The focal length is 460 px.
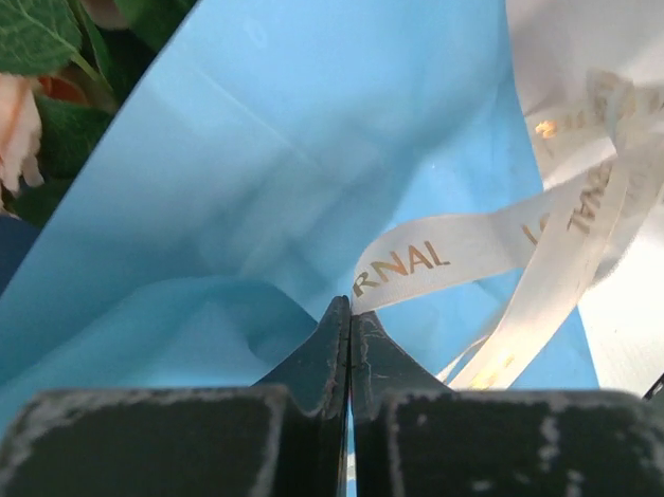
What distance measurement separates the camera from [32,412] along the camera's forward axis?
0.111 feet

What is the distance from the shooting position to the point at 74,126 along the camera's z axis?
0.142 meters

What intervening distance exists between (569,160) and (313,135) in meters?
0.169

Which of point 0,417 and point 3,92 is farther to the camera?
point 0,417

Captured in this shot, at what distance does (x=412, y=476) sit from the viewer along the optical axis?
2.9 cm

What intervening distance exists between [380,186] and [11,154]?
0.527ft

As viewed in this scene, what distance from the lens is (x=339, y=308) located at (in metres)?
0.130

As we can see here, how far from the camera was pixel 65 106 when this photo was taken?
0.136m

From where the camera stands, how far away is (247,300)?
0.231 metres

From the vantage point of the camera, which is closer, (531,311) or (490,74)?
(531,311)

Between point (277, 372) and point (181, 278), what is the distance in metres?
0.147

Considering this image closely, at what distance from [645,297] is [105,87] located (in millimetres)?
379

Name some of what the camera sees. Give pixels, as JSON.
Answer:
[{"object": "ribbon", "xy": [402, 261]}]

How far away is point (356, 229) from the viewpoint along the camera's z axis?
0.245 m

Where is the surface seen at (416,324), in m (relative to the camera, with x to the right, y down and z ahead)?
(0.050, 0.044, 0.265)

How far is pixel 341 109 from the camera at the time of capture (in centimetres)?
22.3

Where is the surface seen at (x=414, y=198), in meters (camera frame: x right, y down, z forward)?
(0.046, -0.028, 0.251)

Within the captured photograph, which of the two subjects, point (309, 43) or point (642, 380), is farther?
point (642, 380)
